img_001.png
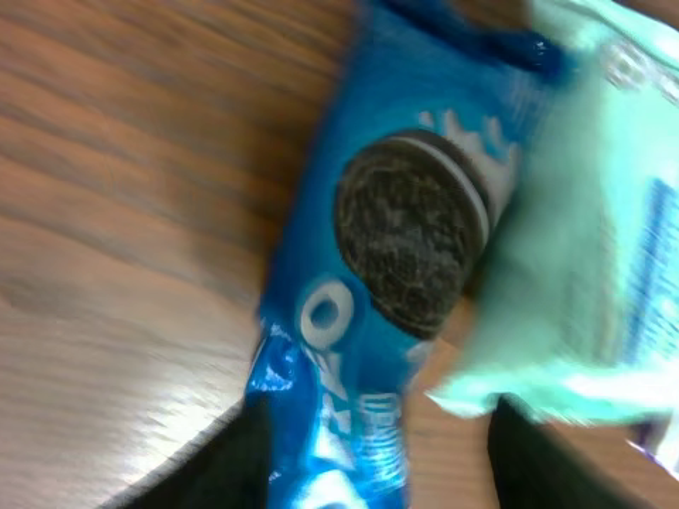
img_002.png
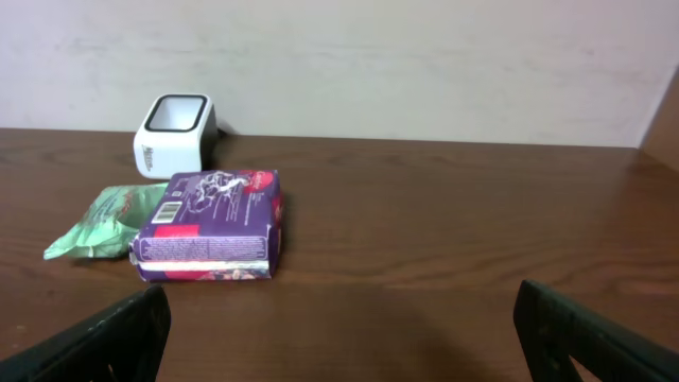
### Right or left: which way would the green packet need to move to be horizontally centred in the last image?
right

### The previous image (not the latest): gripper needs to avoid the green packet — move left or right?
left

